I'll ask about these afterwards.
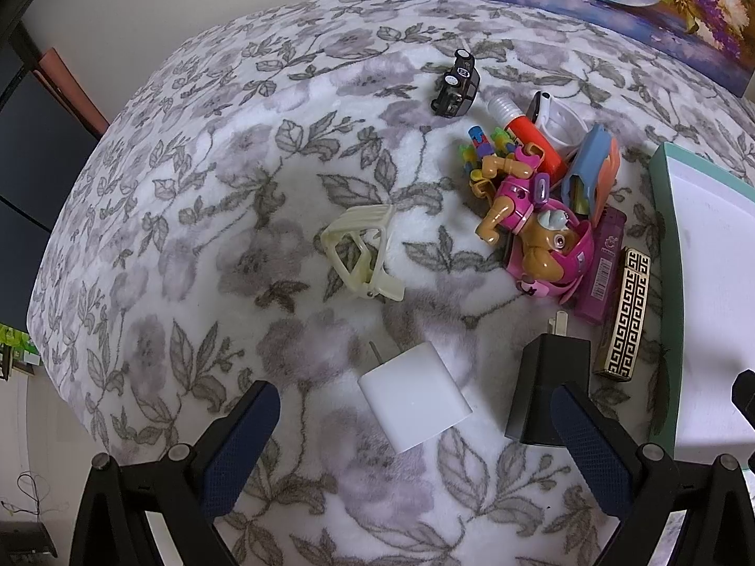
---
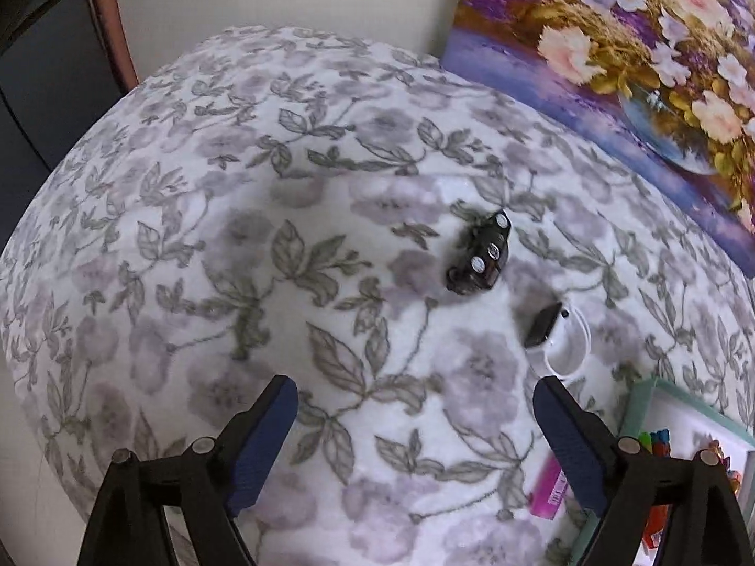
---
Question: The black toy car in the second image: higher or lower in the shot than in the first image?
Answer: Lower.

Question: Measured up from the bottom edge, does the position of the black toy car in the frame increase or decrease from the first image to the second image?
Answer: Decrease.

